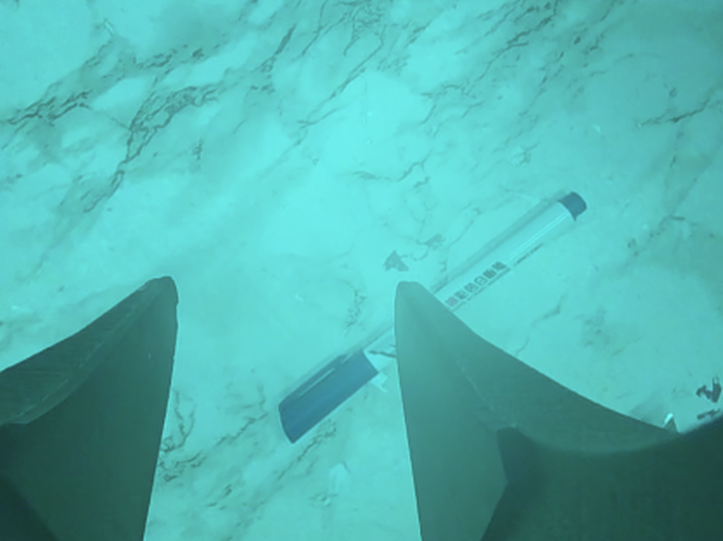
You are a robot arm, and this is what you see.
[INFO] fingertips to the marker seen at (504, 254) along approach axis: 7.2 cm.
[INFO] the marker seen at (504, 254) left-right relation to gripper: Right.
